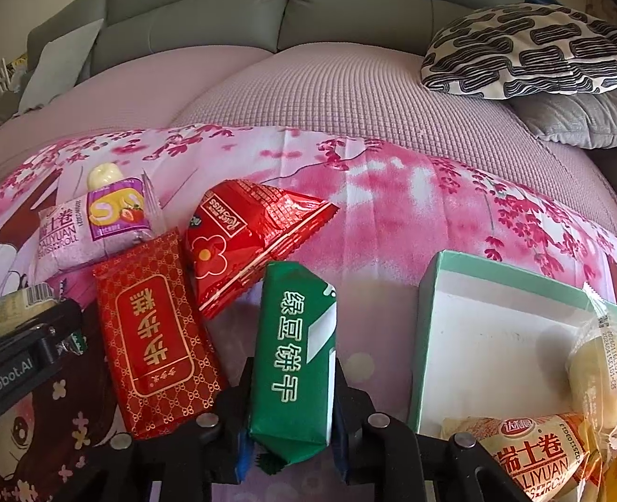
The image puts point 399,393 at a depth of 0.11 m.
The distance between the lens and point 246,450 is 0.07 m.
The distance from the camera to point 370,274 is 0.15 m.
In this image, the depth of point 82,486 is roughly 0.03 m.
